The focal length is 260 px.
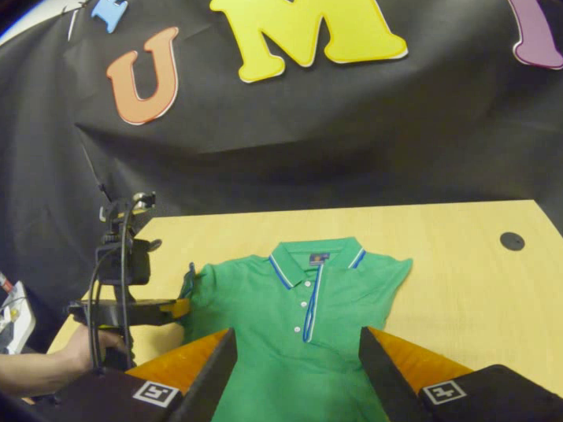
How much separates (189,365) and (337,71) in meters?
0.504

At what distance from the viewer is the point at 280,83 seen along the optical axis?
0.447m

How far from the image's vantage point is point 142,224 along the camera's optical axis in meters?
0.897

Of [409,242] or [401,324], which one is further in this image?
[409,242]

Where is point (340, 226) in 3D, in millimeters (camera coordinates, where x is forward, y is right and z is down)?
(513, 123, 36)

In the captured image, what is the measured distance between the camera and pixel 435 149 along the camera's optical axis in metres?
0.425

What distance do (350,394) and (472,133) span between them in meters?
0.539

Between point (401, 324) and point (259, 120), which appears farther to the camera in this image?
point (259, 120)

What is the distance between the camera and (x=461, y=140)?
0.388 meters

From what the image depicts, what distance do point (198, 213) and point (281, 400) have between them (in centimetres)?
67.8

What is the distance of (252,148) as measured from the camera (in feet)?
1.876

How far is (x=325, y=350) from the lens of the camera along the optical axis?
0.283 m

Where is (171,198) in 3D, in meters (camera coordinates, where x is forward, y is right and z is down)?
(0.788, -0.370, -0.049)

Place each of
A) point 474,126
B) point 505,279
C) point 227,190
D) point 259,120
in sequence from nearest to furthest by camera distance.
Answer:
point 505,279 → point 474,126 → point 259,120 → point 227,190

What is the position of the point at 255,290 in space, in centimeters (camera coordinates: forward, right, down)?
(39.6, -4.4, 14.9)

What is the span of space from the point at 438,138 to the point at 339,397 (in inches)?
20.51

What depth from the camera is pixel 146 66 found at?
0.492 meters

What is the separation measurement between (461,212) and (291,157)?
407 millimetres

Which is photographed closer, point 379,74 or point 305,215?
point 379,74

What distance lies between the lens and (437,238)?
1.326 feet

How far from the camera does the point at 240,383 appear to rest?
10.17 inches

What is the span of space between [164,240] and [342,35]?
2.221 feet

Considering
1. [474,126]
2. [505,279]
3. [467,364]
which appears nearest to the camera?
[467,364]
